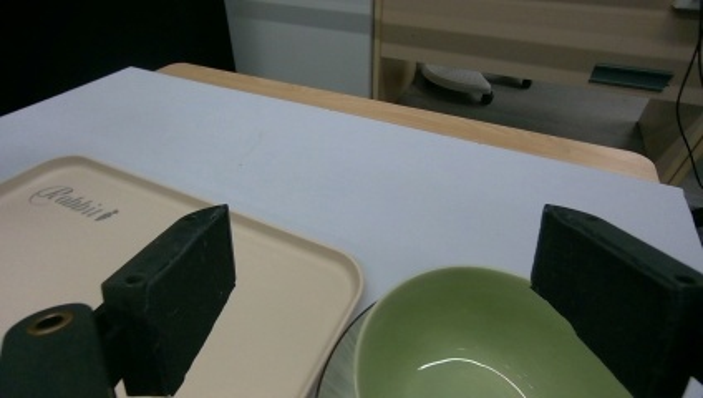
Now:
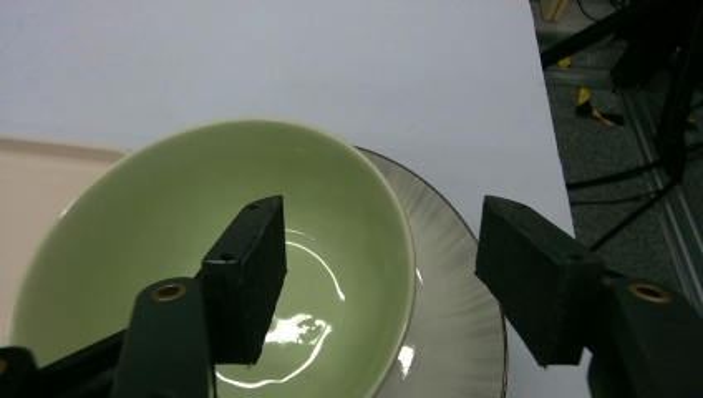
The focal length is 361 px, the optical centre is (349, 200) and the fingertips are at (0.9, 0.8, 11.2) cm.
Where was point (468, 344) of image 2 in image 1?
out of view
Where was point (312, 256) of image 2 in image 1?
[503, 381]
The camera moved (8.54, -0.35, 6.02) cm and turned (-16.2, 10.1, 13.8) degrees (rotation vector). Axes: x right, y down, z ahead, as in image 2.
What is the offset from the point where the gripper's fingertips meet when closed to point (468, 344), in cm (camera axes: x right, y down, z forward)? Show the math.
In image 1: out of view, so can't triangulate
Depth ≈ 14.4 cm
Right of the camera = (x − centre x) × depth ÷ focal length = (468 − 349) × 14.4 ÷ 361 = 4.7 cm
Down from the camera = (y − centre y) × depth ÷ focal length = (344 − 200) × 14.4 ÷ 361 = 5.7 cm
Offset = (right, down, depth) − fingertips = (4.7, 5.7, 14.4) − (0.9, 0.8, 11.2) = (3.8, 4.9, 3.2) cm
Would closing now pinch that exact spot? no
